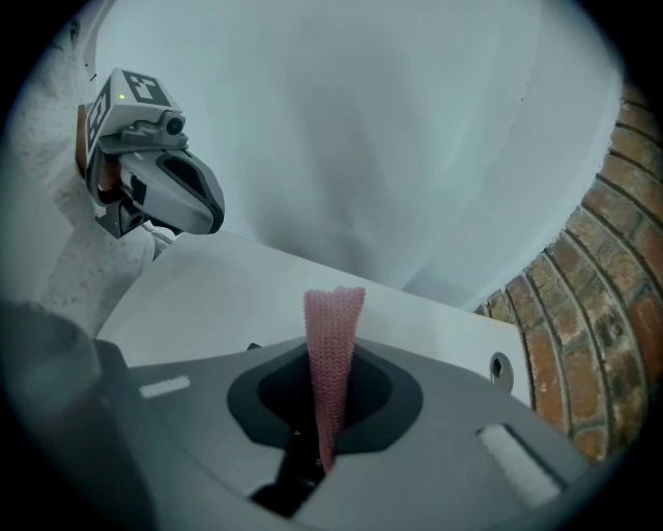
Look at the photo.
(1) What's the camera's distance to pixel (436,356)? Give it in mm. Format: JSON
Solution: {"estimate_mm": 139}
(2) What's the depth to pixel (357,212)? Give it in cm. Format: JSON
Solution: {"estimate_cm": 41.8}
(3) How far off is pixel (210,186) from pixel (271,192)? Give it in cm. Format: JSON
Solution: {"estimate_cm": 34.3}
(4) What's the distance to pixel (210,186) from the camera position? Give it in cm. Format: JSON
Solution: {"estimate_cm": 12.3}
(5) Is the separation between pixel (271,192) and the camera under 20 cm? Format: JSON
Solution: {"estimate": false}
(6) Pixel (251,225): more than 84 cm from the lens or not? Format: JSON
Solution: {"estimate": false}
